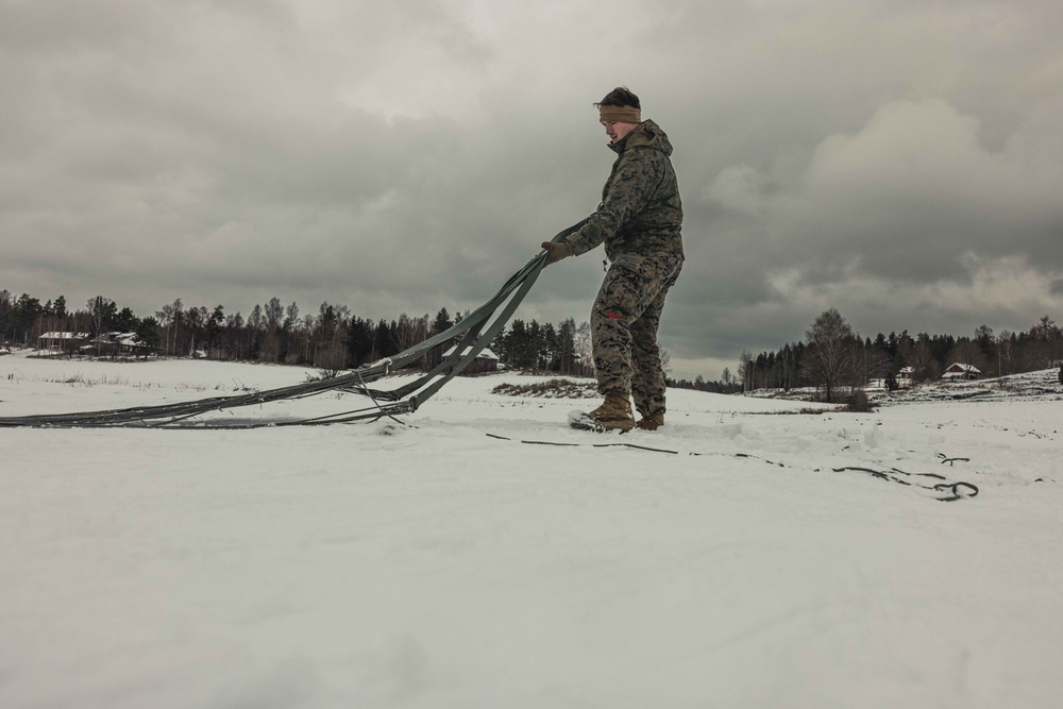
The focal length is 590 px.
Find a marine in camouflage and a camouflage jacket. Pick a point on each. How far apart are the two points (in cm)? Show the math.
Marine in camouflage: at (634, 265), depth ≈ 302.2 cm
Camouflage jacket: at (637, 200), depth ≈ 299.6 cm
Offset across the image ≈ 32.5 cm
Depth offset = 302.2 − 299.6 = 2.6 cm
Distance = √(offset across the image² + depth offset²) = √(32.5² + 2.6²) = 32.6 cm
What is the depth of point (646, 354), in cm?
352.7
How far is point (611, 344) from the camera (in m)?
2.952
